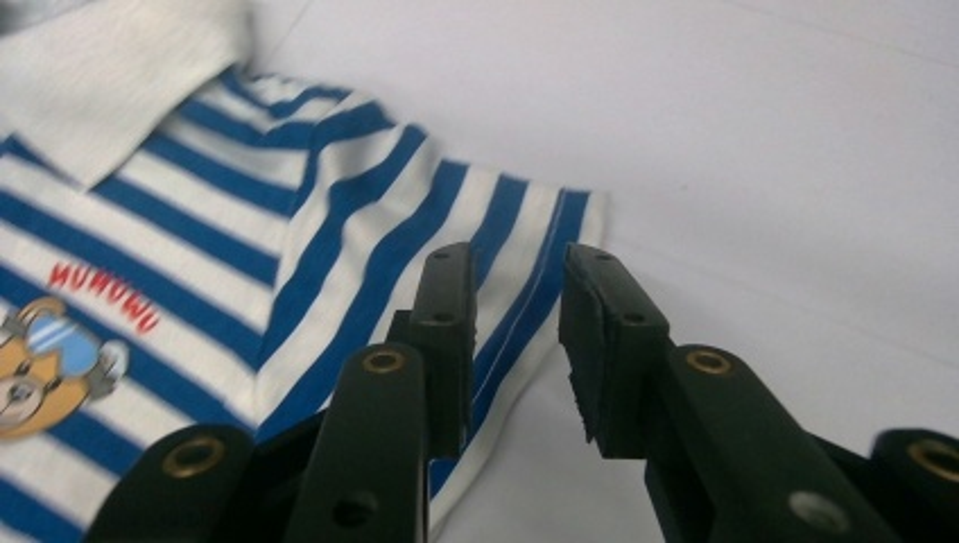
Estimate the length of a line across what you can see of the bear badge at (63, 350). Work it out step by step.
Actual size ~ 3.3 cm
Opposite edges: (63, 304), (63, 419)
Size in the image = 419 - 304 = 115 px
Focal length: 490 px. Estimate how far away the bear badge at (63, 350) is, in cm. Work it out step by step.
Distance from the camera = focal length * actual size / size in the image = 490 * 3.3 / 115 = 14.1 cm
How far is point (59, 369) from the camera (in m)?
0.133
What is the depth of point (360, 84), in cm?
16.1
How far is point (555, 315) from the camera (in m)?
0.137
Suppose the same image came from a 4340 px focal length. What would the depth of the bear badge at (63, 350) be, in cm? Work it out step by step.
Distance from the camera = focal length * actual size / size in the image = 4340 * 3.3 / 115 = 124.5 cm
